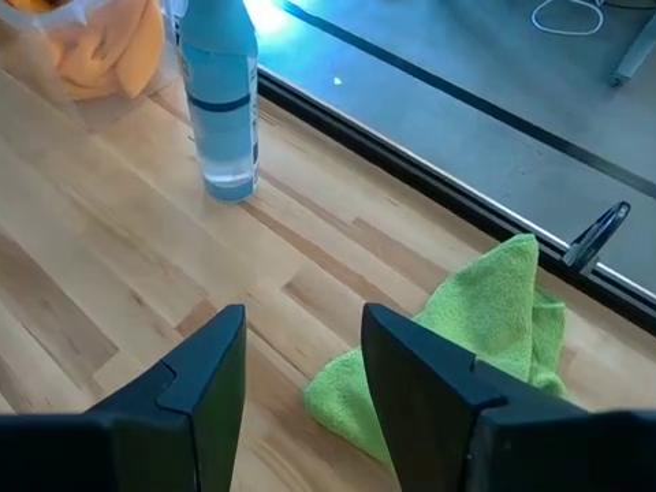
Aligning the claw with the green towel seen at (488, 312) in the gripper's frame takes 17.0cm right and 12.2cm down.
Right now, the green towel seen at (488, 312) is 30.7cm from the gripper tips.
